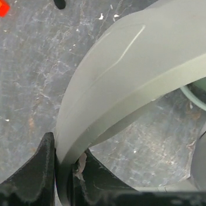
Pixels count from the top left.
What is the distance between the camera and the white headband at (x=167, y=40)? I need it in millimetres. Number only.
79
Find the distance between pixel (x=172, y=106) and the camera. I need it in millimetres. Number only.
402
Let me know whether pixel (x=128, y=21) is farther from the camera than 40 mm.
Yes
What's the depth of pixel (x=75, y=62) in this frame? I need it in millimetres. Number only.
443
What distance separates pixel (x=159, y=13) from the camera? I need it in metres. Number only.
0.087
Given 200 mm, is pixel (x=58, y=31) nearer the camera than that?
No
